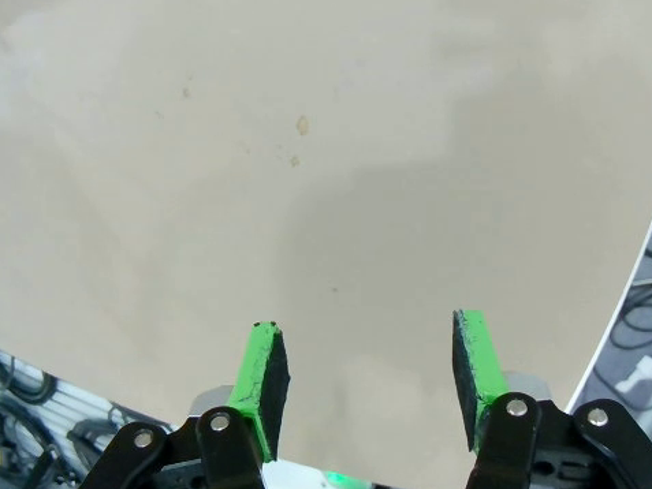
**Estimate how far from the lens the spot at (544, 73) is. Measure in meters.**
about 0.243 m

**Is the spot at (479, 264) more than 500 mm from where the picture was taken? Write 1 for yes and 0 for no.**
0

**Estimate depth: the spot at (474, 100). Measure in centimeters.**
about 25.8 cm

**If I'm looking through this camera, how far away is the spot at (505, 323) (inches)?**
about 12.2 in

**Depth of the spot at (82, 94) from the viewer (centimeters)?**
about 30.8 cm

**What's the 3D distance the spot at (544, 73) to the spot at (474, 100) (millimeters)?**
about 43 mm

